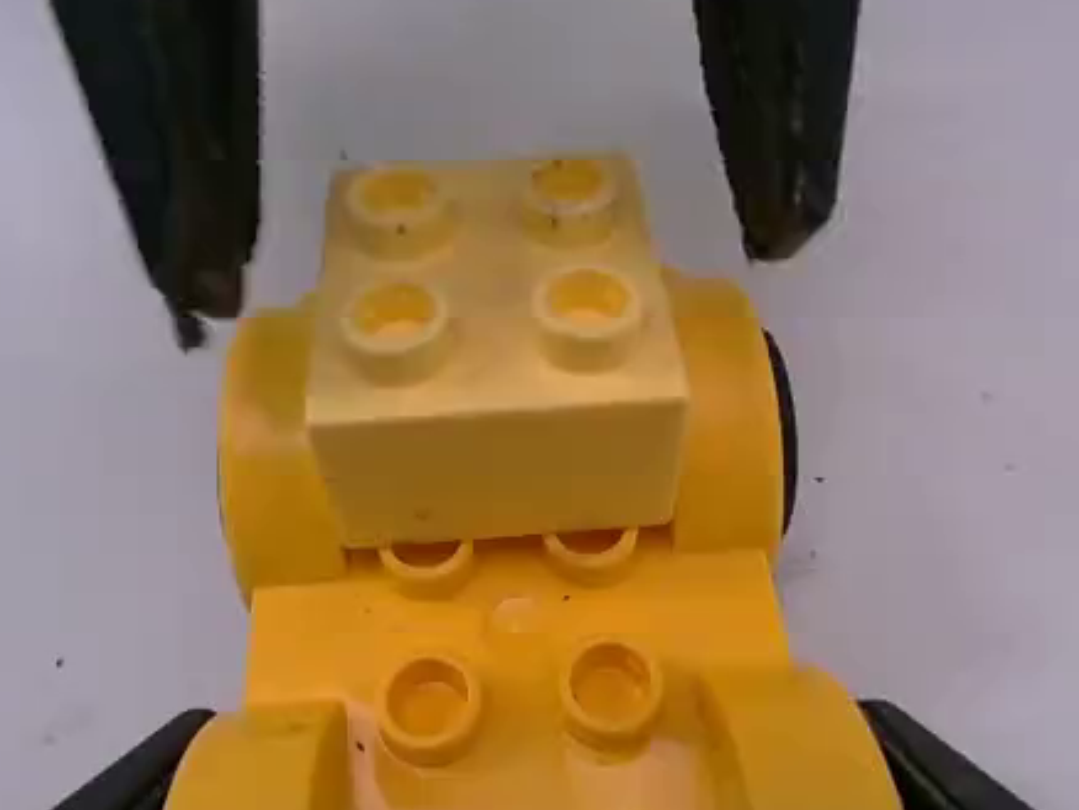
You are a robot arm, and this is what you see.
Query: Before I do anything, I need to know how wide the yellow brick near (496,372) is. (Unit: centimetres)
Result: 3.1
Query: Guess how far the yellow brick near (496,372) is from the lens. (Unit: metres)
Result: 0.081
